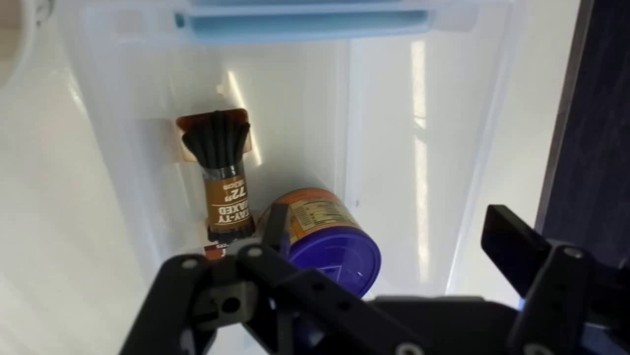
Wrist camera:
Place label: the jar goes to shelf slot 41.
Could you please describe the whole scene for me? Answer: A clear plastic bin sits on a pale surface, holding a packaged bundle of black laces and a jar with a blue-purple lid. Black gripper parts reach in from the bottom of the picture. A dark area is visible along the right edge.
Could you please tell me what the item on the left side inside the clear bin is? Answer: It is a bundle of black waxed laces held in a brown paper label.
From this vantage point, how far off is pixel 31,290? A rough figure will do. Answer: 29 cm
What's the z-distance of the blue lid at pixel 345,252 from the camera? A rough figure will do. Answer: 26 cm
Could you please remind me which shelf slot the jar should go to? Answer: Shelf slot 41.
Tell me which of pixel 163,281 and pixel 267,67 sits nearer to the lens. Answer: pixel 163,281
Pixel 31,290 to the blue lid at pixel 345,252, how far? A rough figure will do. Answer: 25 cm
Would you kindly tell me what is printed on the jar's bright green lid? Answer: The lid is actually blue-purple, not green.
